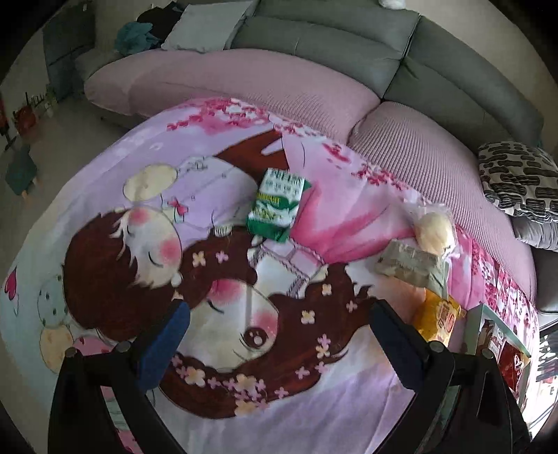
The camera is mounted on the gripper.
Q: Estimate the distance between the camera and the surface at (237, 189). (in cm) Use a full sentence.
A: Looking through the camera, the surface at (237, 189) is about 22.1cm away.
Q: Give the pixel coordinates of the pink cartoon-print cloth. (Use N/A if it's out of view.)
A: (314, 402)
